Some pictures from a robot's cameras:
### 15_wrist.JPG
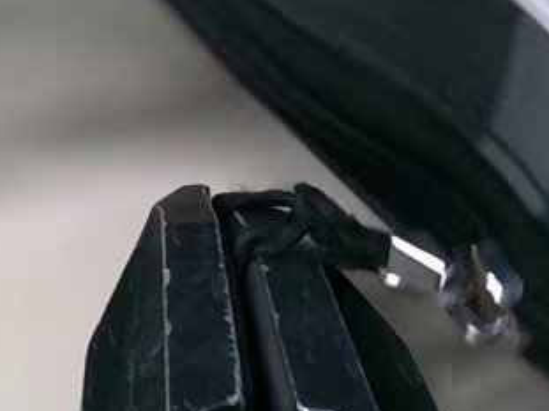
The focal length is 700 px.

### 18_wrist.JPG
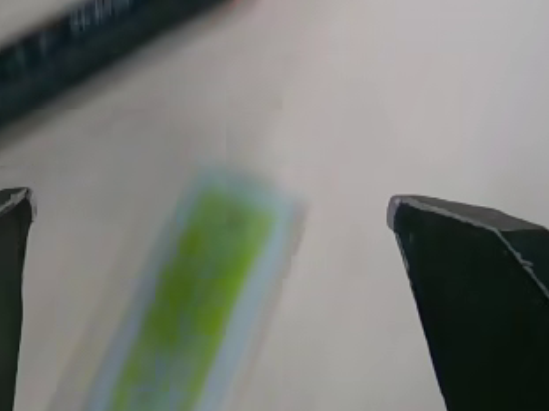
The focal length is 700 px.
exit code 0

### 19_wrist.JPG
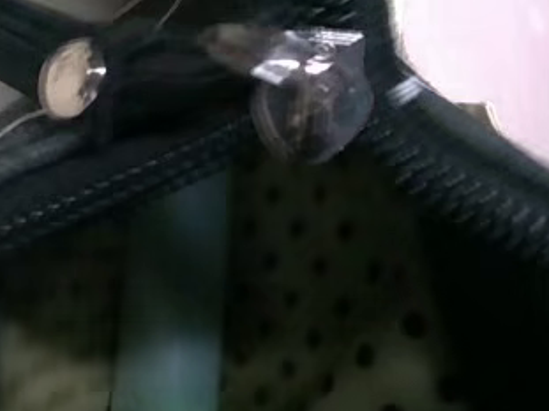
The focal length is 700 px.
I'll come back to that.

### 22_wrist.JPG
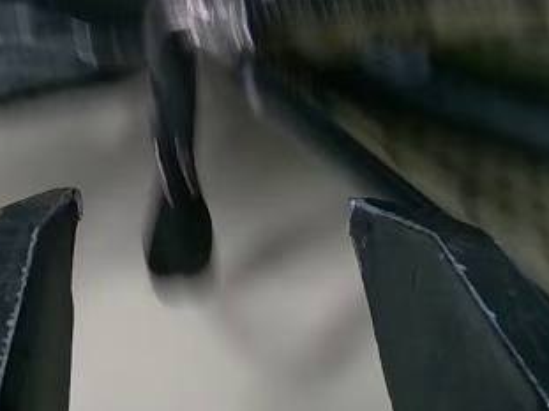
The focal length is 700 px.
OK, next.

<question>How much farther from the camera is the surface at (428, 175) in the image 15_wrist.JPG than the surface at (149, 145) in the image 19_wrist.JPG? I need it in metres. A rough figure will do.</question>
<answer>0.03 metres</answer>
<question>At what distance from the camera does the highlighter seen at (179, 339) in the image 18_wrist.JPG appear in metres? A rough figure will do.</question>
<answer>0.16 metres</answer>
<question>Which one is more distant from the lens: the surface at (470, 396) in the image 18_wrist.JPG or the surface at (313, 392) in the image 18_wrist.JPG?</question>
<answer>the surface at (313, 392) in the image 18_wrist.JPG</answer>
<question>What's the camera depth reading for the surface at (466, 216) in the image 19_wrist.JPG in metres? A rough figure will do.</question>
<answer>0.07 metres</answer>
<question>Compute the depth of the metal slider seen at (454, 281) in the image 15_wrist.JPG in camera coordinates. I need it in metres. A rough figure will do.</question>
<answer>0.09 metres</answer>
